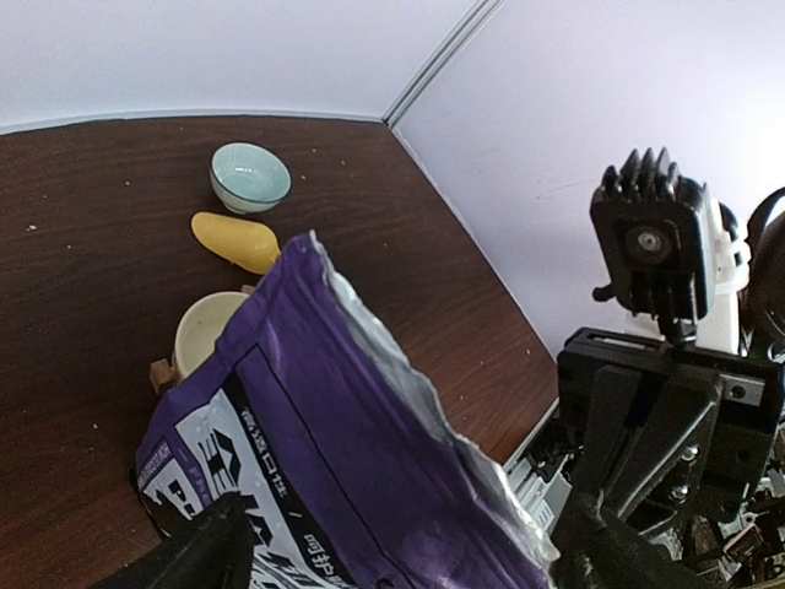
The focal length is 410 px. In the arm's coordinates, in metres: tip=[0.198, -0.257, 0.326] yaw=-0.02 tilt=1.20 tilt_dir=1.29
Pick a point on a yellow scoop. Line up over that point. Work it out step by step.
Yellow scoop: pixel (243, 242)
Going straight down, the gripper lands at: (332, 536)
Offset right in the picture ≈ -0.050 m
Offset up in the picture ≈ 0.332 m
Picture right, in the arm's axes = (cos(yaw), sin(yaw)) = (cos(-0.02), sin(-0.02)) = (1.000, -0.020)
Picture up, in the arm's axes = (-sin(yaw), cos(yaw)) = (0.020, 1.000)
Move = offset right * picture right + offset up * picture up = -0.050 * (1.000, -0.020) + 0.332 * (0.020, 1.000) = (-0.043, 0.333) m
Target = tip + move = (0.198, -0.257) + (-0.043, 0.333) = (0.155, 0.076) m
Distance to move = sqrt((-0.043)^2 + 0.333^2) = 0.336 m
Lined up before moving (within 0.02 m)? 0.336 >= 0.02, so no
